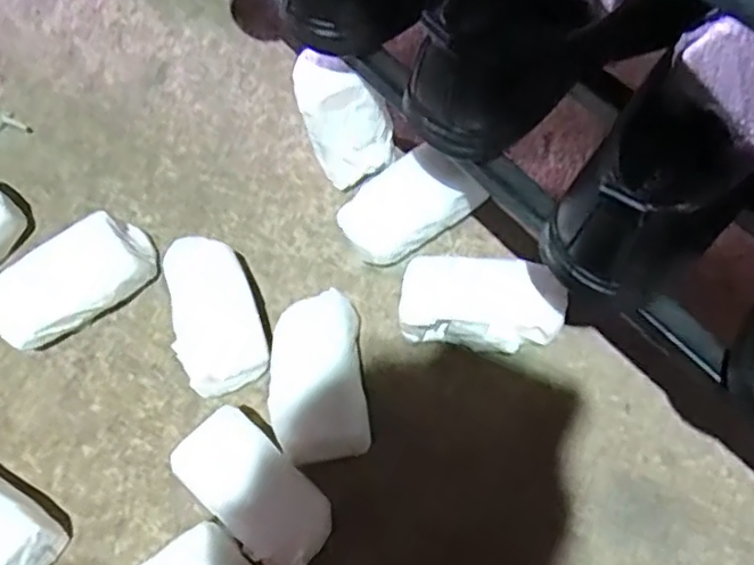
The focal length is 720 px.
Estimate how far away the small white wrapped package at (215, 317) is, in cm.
54.1
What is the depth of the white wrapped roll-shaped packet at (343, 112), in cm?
55.0
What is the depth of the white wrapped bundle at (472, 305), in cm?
52.3
